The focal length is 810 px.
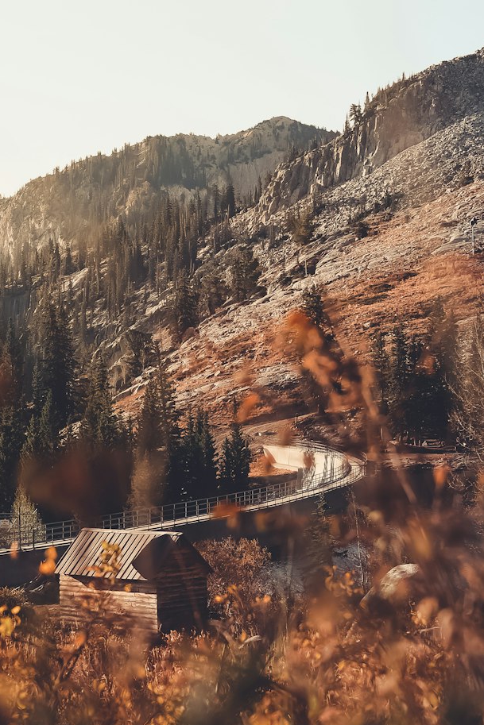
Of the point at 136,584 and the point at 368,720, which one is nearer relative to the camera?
the point at 368,720

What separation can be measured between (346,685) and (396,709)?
87cm

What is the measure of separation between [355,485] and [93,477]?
17.0 metres

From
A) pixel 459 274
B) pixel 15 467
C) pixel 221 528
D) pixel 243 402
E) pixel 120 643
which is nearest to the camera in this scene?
pixel 120 643

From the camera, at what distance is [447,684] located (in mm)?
4358

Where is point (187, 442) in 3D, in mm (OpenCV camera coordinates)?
(-3694, 5460, 55252)

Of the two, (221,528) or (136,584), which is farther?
(221,528)

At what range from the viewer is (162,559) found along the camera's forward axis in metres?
25.8

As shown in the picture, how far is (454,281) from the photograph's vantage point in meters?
76.3

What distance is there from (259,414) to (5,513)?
82.0ft

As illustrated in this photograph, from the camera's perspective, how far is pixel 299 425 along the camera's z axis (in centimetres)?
6355

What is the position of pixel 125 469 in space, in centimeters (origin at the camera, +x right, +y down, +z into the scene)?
(-750, 687, 5195)

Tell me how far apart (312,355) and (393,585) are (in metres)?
5.09

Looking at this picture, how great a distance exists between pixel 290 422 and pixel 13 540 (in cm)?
2519

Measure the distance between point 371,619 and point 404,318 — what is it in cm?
6678

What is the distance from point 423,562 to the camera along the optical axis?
3577 mm

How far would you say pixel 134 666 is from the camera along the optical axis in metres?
5.79

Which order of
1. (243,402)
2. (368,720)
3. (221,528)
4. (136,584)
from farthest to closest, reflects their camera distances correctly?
(243,402) > (221,528) > (136,584) > (368,720)

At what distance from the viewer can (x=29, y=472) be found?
50119 millimetres

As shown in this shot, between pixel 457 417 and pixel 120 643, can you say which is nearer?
pixel 120 643

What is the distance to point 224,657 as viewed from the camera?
4849mm

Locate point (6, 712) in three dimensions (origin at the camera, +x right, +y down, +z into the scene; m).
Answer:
(-1.37, 2.04, 4.77)

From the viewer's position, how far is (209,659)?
18.2 feet
